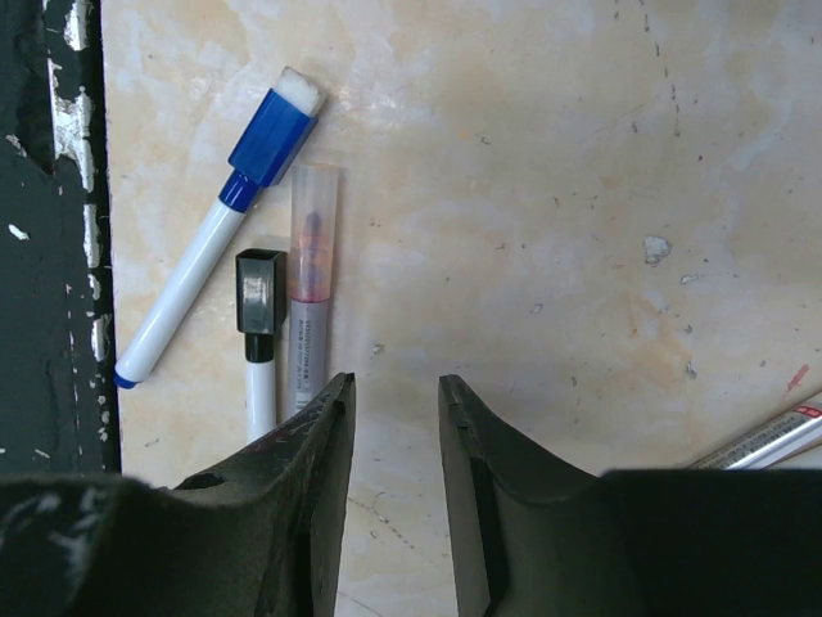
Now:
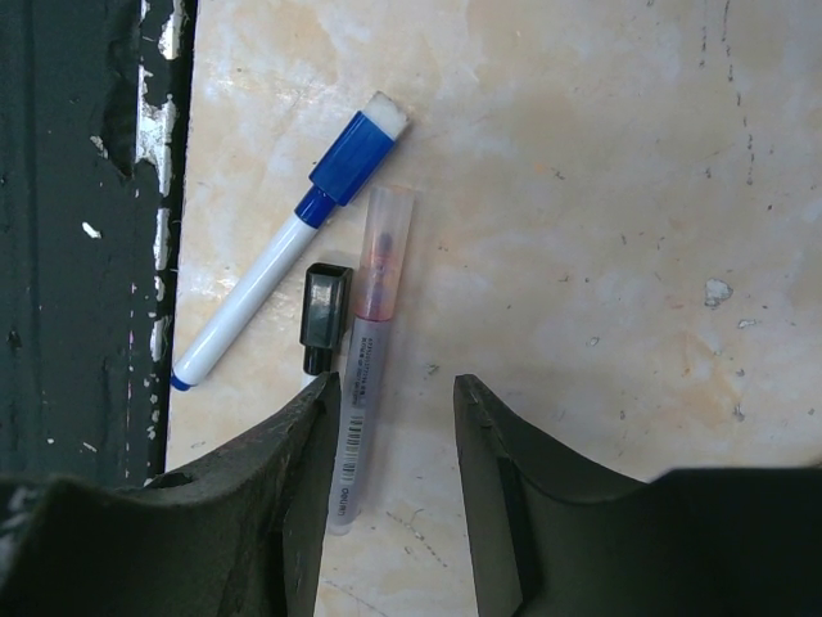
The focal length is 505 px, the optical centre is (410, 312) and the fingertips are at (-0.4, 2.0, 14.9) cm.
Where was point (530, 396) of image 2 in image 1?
[479, 369]
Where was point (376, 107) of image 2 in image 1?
[287, 83]
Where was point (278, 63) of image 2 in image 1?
[188, 47]
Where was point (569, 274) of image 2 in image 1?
[505, 241]
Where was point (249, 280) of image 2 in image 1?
[181, 271]
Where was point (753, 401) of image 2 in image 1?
[703, 357]
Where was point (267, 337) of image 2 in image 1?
[209, 328]
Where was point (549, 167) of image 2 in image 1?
[473, 133]
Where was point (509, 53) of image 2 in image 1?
[420, 18]
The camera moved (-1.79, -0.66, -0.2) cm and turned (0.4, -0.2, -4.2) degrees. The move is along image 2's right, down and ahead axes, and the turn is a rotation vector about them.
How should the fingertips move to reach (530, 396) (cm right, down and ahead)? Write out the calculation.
Match in image 1: (479, 369)
Lens distortion: small
Without the rotation = (479, 369) rotated by (-0.4, 0.2, 4.2) degrees = (476, 378)
Disparity in x = 476 - 530 = -54 px
Pixels from centre = 476 - 410 = 66 px
Depth = (focal length * move right - pixels from centre * move ahead) / disparity = (505 * (-1.79) - 66 * (-0.2)) / (-54) = (-903.95 - (-13.2)) / (-54) = -890.75 / (-54) = 16.5 cm
Right of the camera = (x - centre x) * depth / focal length = (530 - 410) * 16.5 / 505 = 3.9 cm
Down from the camera = (y - centre y) * depth / focal length = (396 - 312) * 16.5 / 505 = 2.7 cm
From the fingertips = (right, down, depth) - fingertips = (3.9, 2.7, 16.5) - (-0.4, 2.0, 14.9) = (4.3, 0.7, 1.6) cm
Between the fingers? maybe
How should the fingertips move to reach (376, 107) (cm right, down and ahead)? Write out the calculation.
Match in image 1: (287, 83)
Lens distortion: small
Without the rotation = (287, 83) rotated by (-0.4, 0.2, 4.2) degrees = (306, 79)
Disparity in x = 306 - 376 = -70 px
Pixels from centre = 306 - 410 = -104 px
Depth = (focal length * move right - pixels from centre * move ahead) / disparity = (505 * (-1.79) - (-104) * (-0.2)) / (-70) = (-903.95 - 20.8) / (-70) = -924.75 / (-70) = 13.2 cm
Right of the camera = (x - centre x) * depth / focal length = (376 - 410) * 13.2 / 505 = -0.9 cm
Down from the camera = (y - centre y) * depth / focal length = (107 - 312) * 13.2 / 505 = -5.4 cm
From the fingertips = (right, down, depth) - fingertips = (-0.9, -5.4, 13.2) - (-0.4, 2.0, 14.9) = (-0.5, -7.4, -1.7) cm
Between the fingers? no
